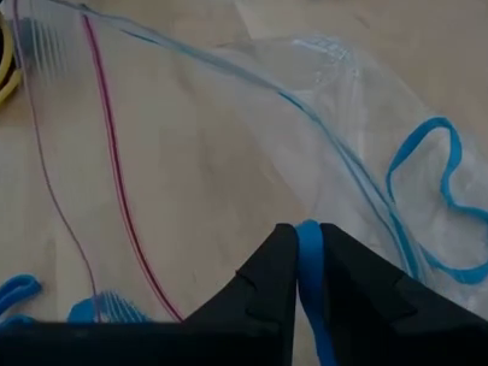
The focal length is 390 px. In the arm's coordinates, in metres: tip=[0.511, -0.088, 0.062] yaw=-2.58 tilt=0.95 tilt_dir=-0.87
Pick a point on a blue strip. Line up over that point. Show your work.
Blue strip: at (310, 232)
Where the gripper would land: (330, 294)
Gap right in the image ≈ 0.001 m
Gap up in the image ≈ -0.003 m
Image right, in the arm's axes = (cos(yaw), sin(yaw)) = (cos(-2.58), sin(-2.58)) = (-0.846, -0.533)
Image up, in the arm's axes = (-sin(yaw), cos(yaw)) = (0.533, -0.846)
Move = gap right * image right + gap up * image up = 0.001 * (-0.846, -0.533) + (-0.003) * (0.533, -0.846) = (-0.002, 0.002) m
Target = tip + move = (0.511, -0.088) + (-0.002, 0.002) = (0.509, -0.086) m
Length of the move = sqrt((-0.002)^2 + 0.002^2) = 0.003 m
Lined up to begin with (within 0.02 m)? 0.003 < 0.02, so yes
